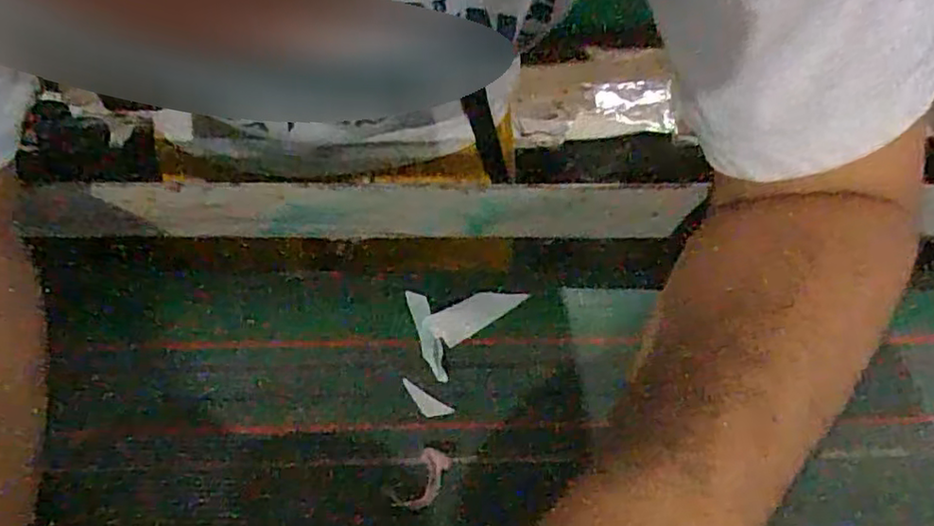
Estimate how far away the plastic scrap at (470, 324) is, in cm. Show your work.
Edge pixels: (405, 297), (529, 297)
Real span ~ 6.3 cm
Span in the image = 529 - 405 = 124 px
Focal length ~ 660 px
Distance from the camera = focal length * real span / span in the image = 660 * 6.3 / 124 = 33.5 cm
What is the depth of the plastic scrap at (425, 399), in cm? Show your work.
Edge pixels: (402, 379), (454, 412)
Real span ~ 2.8 cm
Span in the image = sqrt((454 - 402)**2 + (412 - 379)**2) = 62 px
Distance from the camera = focal length * real span / span in the image = 660 * 2.8 / 62 = 29.8 cm
